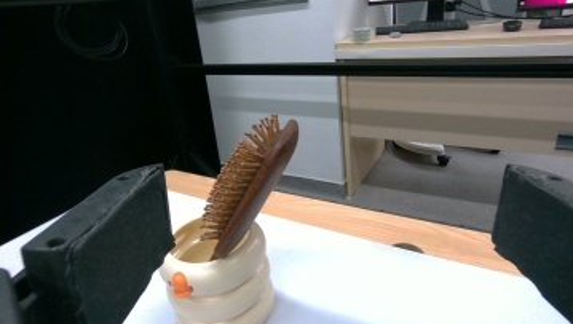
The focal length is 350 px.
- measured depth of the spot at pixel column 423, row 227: 0.49 m.
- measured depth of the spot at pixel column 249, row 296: 0.33 m.
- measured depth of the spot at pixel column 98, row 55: 1.43 m.
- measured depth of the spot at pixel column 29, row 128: 1.28 m.
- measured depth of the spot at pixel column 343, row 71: 1.12 m.
